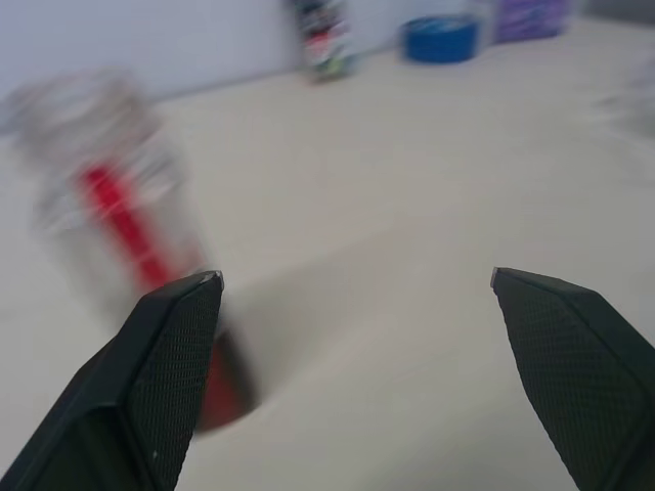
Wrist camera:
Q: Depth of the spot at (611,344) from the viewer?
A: 2.5 inches
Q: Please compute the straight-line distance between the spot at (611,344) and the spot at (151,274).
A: 4.9 inches
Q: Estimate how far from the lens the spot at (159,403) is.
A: 2.5 inches
